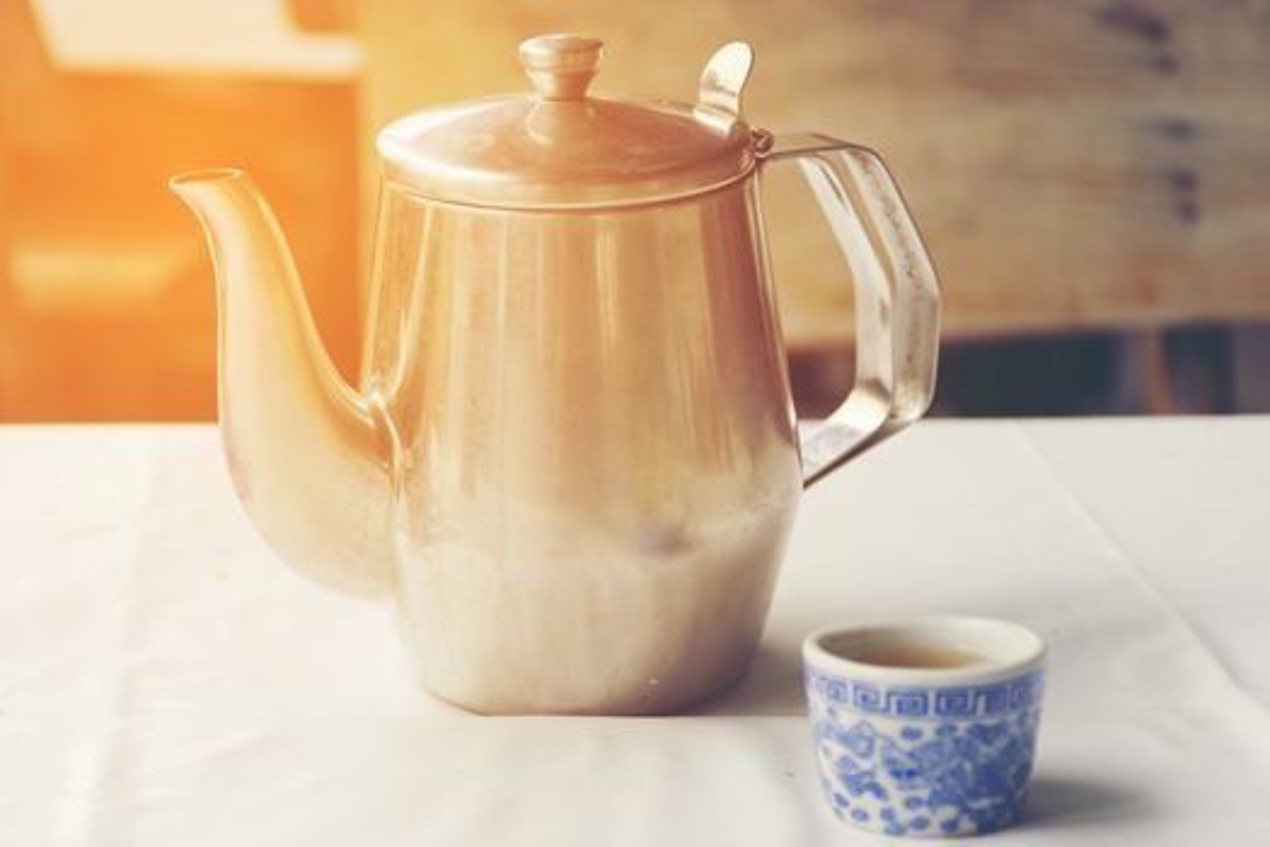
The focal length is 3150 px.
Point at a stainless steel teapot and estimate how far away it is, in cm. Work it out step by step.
Pixel: (564, 385)
Edges: (267, 538), (898, 204)
Apparent size = sqrt((898 - 267)^2 + (538 - 204)^2) = 714 px
Real size: about 19.1 cm
Depth = focal length * real size / apparent size = 3150 * 19.1 / 714 = 84.3 cm
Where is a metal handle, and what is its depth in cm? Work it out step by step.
Pixel: (876, 298)
Edges: (855, 146), (884, 436)
Apparent size = sqrt((884 - 855)^2 + (436 - 146)^2) = 291 px
Real size: about 8.3 cm
Depth = focal length * real size / apparent size = 3150 * 8.3 / 291 = 89.8 cm
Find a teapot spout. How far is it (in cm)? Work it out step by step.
Pixel: (291, 402)
Edges: (214, 170), (354, 591)
Apparent size = sqrt((354 - 214)^2 + (591 - 170)^2) = 444 px
Real size: about 12.1 cm
Depth = focal length * real size / apparent size = 3150 * 12.1 / 444 = 85.8 cm
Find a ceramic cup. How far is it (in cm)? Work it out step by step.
Pixel: (925, 722)
Edges: (811, 717), (1038, 724)
Apparent size = sqrt((1038 - 811)^2 + (724 - 717)^2) = 227 px
Real size: about 5.6 cm
Depth = focal length * real size / apparent size = 3150 * 5.6 / 227 = 77.7 cm
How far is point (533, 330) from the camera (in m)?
0.825
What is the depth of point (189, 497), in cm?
108.4
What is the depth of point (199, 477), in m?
1.107
